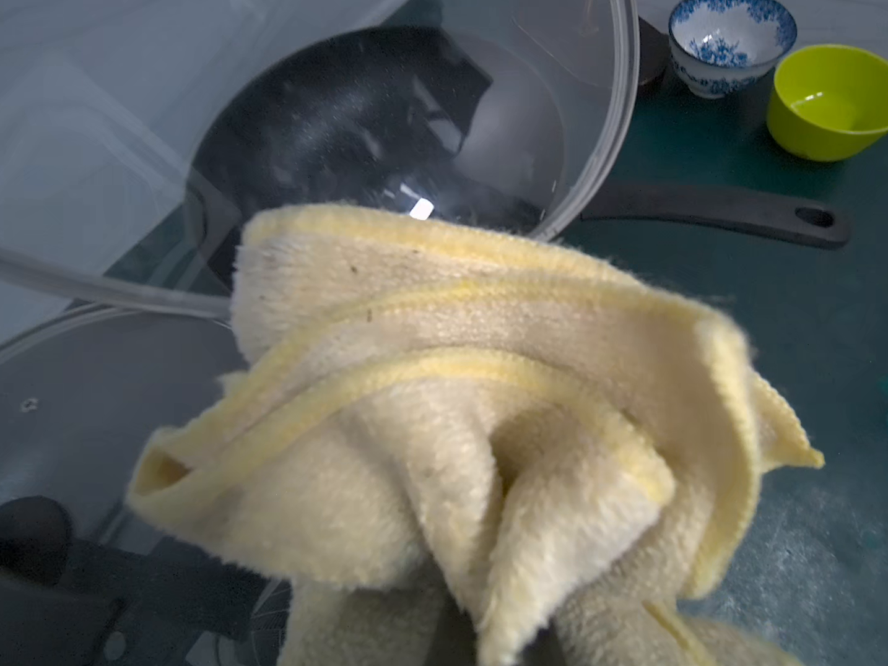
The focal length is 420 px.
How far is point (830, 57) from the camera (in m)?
0.379
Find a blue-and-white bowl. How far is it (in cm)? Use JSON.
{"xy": [732, 38], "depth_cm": 41.5}
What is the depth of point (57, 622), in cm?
13.5
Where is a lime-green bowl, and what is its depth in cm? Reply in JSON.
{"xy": [837, 103], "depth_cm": 38.9}
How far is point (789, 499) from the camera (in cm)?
28.5
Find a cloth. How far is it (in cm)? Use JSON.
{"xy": [484, 405], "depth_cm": 7.4}
